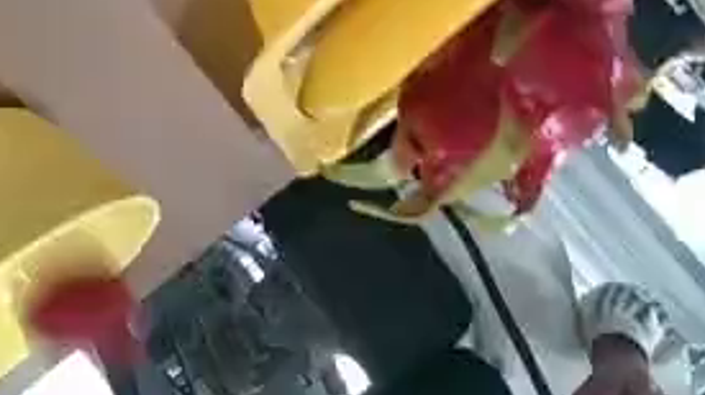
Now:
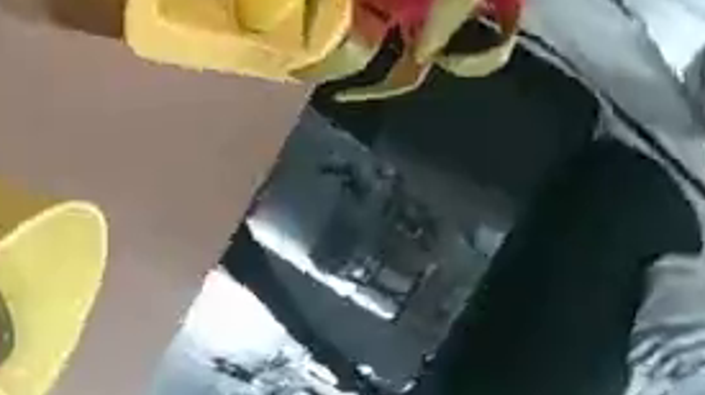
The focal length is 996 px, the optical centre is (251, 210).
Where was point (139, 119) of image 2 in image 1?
[164, 152]
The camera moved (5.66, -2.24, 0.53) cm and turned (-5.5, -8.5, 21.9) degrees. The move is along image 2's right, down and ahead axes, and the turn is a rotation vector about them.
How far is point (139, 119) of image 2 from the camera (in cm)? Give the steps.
In image 1: (164, 152)
Lens distortion: small
With the camera's turn undone = (164, 152) rotated by (5.5, 8.5, -21.9) degrees = (275, 67)
Shift in x = 275 - 139 = 136 px
Pixels from centre = 275 - 251 = 24 px
Depth = (focal length · move right - pixels from centre · move ahead) / shift = (996 · 5.66 - 24 · 0.53) / 136 = (5637.36 - 12.72) / 136 = 5624.64 / 136 = 41.4 cm
